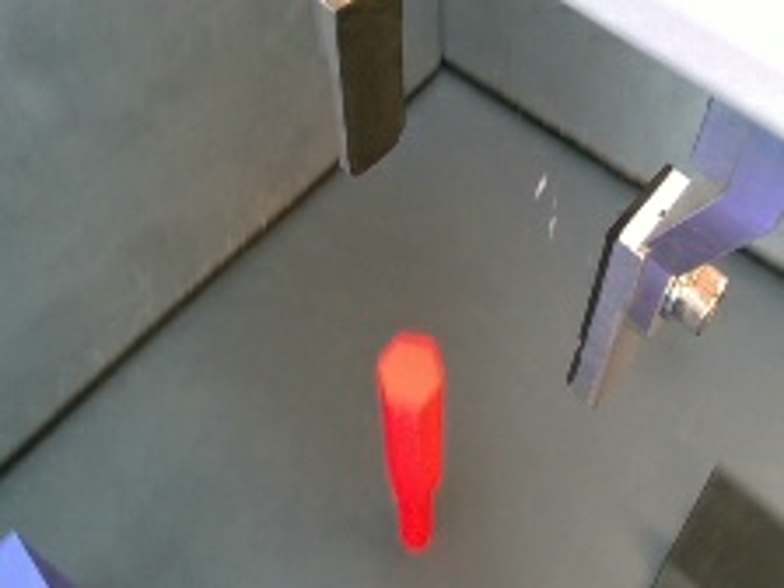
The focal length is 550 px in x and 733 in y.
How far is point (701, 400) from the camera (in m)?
0.298
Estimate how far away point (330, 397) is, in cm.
29.7
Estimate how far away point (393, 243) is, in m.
0.351
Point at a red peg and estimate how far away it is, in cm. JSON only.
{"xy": [411, 372], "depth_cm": 18.2}
